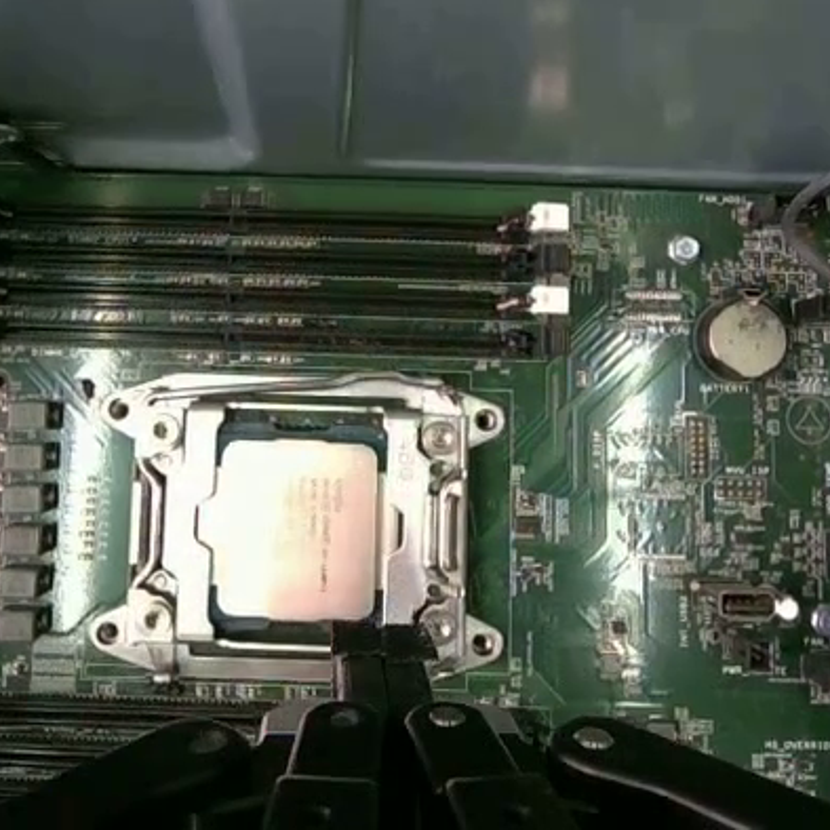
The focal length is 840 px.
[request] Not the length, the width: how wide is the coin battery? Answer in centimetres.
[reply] About 2.3 cm
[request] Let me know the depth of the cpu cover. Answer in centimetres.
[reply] About 20.7 cm
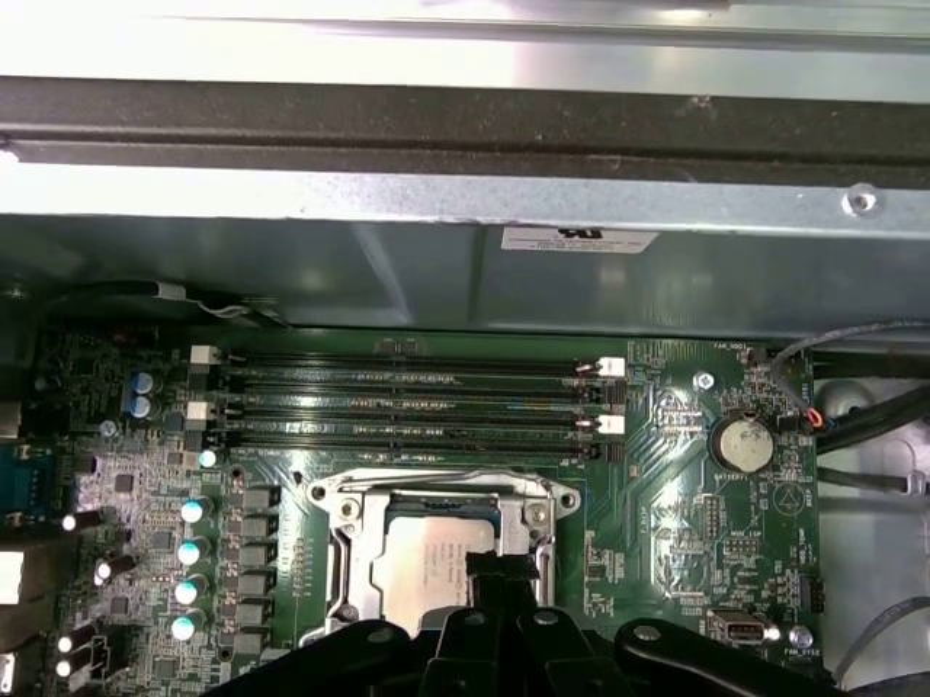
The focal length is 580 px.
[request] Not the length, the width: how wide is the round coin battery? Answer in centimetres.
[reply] About 2.4 cm
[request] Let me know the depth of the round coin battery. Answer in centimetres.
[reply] About 21.4 cm
